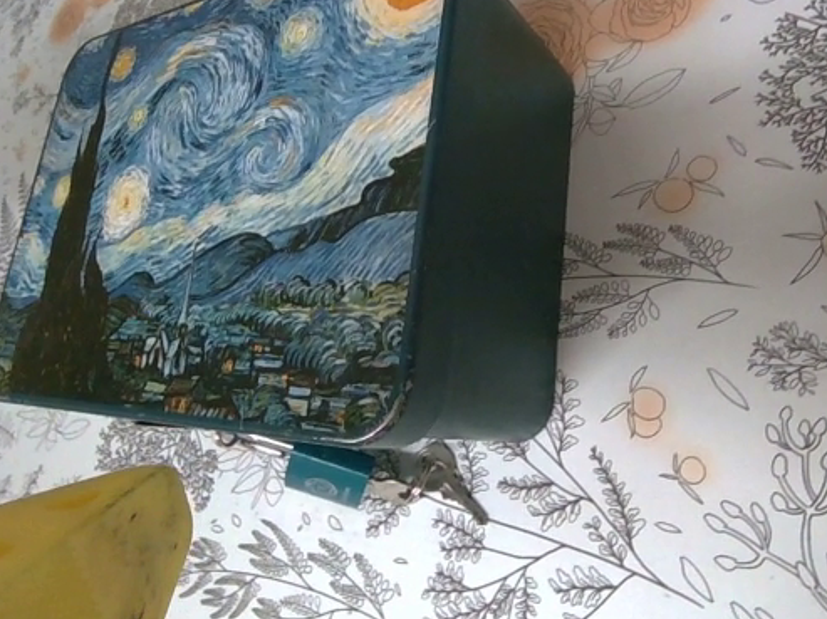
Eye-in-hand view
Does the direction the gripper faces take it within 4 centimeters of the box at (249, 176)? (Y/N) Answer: N.
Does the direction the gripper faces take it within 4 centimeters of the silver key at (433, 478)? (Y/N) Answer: N.
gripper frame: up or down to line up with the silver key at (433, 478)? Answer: Down.
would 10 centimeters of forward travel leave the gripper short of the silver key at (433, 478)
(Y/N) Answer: N.
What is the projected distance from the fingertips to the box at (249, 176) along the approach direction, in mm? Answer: About 92 millimeters.
